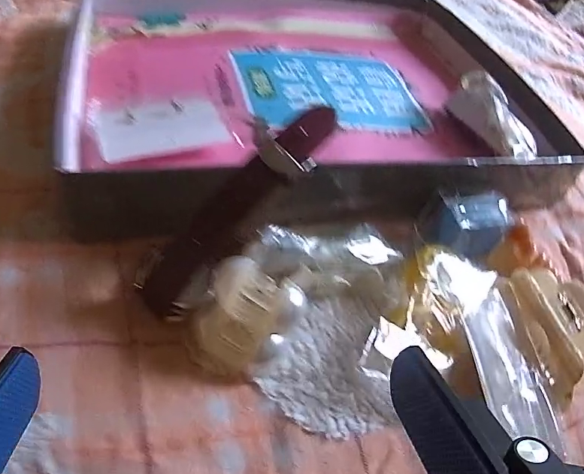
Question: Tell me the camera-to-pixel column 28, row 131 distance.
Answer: 21.5 cm

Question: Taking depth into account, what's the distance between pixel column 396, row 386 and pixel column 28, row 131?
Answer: 21.8 cm

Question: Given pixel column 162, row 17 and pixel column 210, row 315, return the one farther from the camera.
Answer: pixel column 162, row 17

